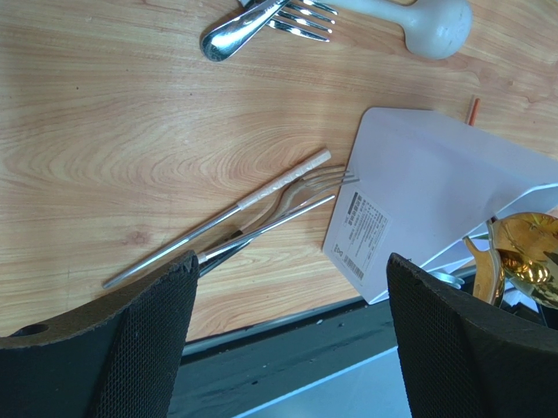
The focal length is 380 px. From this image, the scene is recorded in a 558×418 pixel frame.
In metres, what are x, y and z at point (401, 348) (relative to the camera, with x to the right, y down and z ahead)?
(0.041, 0.046, 0.123)

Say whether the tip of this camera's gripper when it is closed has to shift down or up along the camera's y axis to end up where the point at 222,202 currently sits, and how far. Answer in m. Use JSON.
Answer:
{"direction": "up", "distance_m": 0.025}

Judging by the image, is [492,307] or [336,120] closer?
[492,307]

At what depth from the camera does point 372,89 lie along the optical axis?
0.926 ft

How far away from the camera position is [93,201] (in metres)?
0.22

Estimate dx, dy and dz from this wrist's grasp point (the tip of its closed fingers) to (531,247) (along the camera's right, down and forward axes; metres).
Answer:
(0.118, -0.002, 0.028)

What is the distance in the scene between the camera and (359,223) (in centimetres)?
30.4

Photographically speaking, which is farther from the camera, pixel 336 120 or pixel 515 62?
pixel 515 62

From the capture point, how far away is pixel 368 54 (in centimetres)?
26.3

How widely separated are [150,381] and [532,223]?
18.6 centimetres

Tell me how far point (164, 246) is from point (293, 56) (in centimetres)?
15.3

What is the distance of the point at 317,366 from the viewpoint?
1.542ft

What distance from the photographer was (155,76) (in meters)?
0.20

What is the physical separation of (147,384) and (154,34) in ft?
0.54

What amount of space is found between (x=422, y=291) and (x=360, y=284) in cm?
21.1

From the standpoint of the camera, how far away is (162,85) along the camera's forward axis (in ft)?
0.68

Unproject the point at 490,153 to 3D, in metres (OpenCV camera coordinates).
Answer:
(0.133, -0.035, 0.232)

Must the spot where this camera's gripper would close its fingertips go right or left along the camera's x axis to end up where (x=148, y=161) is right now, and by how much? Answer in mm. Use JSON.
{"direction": "left", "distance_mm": 82}

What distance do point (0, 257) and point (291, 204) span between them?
186 mm

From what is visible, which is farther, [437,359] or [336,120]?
[336,120]

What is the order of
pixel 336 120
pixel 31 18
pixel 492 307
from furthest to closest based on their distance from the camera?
pixel 336 120 > pixel 31 18 > pixel 492 307

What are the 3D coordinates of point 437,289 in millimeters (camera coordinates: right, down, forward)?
(44, 22, 102)

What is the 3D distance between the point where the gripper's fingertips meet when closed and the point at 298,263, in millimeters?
204

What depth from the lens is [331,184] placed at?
309 mm

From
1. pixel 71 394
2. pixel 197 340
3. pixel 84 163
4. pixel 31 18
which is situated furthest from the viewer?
pixel 197 340

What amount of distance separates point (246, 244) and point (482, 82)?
26.6 centimetres

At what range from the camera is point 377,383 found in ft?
2.03
